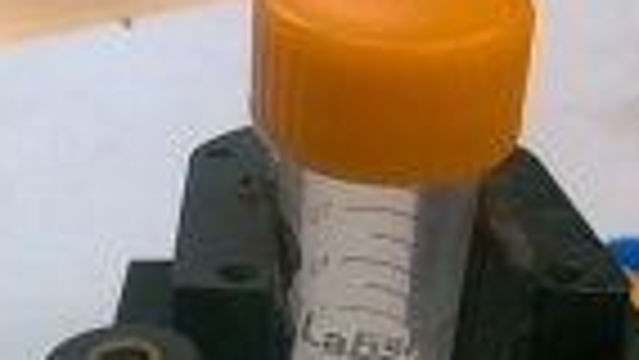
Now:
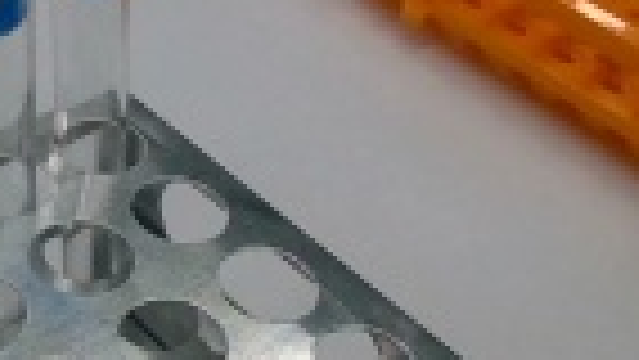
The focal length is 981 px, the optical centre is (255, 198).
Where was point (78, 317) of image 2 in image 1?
out of view
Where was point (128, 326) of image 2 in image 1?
out of view
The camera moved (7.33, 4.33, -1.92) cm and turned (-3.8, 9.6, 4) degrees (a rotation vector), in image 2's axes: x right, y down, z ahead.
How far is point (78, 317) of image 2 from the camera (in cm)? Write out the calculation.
In image 1: out of view, so can't triangulate
Depth by eye ≈ 16.3 cm
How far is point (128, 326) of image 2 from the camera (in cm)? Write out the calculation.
In image 1: out of view, so can't triangulate
Depth by eye ≈ 16.8 cm
